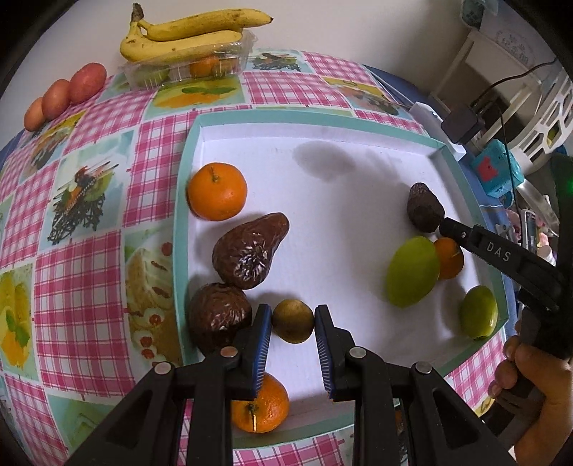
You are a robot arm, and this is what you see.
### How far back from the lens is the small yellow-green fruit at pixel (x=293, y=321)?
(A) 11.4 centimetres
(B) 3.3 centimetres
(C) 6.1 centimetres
A

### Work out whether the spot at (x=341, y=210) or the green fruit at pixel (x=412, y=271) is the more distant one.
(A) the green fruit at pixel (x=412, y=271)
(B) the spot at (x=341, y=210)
B

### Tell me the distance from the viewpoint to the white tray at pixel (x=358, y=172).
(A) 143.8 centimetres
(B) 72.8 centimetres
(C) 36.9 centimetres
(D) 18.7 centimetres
D

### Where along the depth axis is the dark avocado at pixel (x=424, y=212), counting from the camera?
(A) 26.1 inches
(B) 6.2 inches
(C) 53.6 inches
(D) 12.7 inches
B

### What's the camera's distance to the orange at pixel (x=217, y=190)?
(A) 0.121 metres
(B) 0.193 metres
A

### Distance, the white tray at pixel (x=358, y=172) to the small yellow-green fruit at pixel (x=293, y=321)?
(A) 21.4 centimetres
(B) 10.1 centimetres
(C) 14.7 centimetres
C

